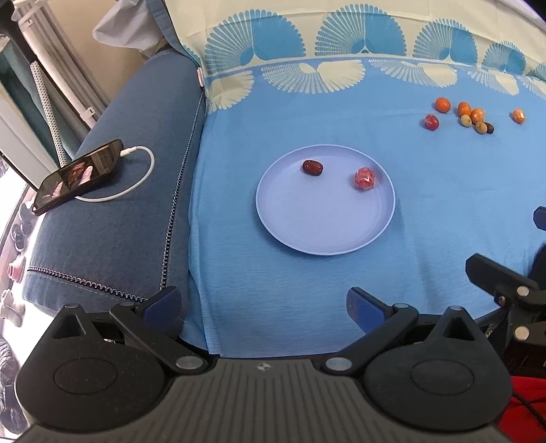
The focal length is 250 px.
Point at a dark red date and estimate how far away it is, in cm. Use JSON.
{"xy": [311, 166], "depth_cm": 37.9}
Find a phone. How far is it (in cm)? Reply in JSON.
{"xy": [84, 174], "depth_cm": 25.9}
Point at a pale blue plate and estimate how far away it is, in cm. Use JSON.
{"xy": [319, 216], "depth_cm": 34.8}
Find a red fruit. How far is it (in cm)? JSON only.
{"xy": [364, 179], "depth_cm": 33.7}
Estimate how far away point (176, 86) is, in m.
0.452
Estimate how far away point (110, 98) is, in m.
0.796
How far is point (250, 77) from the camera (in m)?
0.585
